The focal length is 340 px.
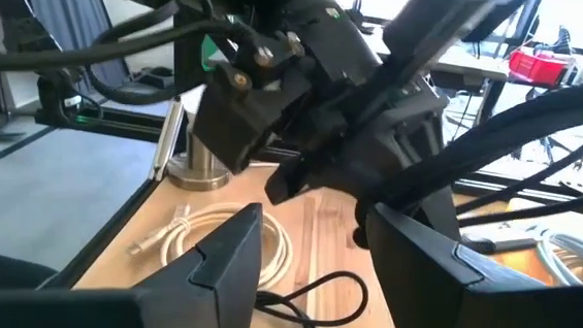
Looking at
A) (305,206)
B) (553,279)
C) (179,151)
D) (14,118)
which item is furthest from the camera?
(14,118)

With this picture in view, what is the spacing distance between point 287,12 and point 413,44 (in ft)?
0.248

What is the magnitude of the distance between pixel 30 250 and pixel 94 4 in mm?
2107

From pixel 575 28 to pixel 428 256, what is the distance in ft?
10.407

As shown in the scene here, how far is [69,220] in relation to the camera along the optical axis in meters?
1.598

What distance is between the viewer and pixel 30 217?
5.204ft

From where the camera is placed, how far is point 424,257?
2.79 inches

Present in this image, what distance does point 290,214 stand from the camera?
0.466 metres

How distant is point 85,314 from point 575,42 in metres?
3.082

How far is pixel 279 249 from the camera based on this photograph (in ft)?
1.228

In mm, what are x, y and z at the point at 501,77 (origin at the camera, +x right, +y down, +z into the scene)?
(525, -215, 829)

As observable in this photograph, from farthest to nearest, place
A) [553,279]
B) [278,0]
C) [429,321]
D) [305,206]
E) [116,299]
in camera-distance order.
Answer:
[305,206] > [553,279] > [278,0] > [429,321] > [116,299]

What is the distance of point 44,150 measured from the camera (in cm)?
213.4

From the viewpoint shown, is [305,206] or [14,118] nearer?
[305,206]

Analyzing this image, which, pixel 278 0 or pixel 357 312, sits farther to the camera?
pixel 357 312

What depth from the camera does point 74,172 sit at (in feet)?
6.426

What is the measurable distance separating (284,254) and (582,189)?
579mm

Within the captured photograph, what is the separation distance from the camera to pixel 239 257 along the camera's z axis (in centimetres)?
7.5

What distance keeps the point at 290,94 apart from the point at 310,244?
0.992 ft

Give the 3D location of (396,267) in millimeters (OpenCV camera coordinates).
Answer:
(26, 26, 84)

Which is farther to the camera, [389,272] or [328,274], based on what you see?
[328,274]

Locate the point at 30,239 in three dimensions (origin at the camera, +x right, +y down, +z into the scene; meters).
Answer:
(-1.162, 0.338, 1.465)

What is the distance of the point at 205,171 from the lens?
1.634ft
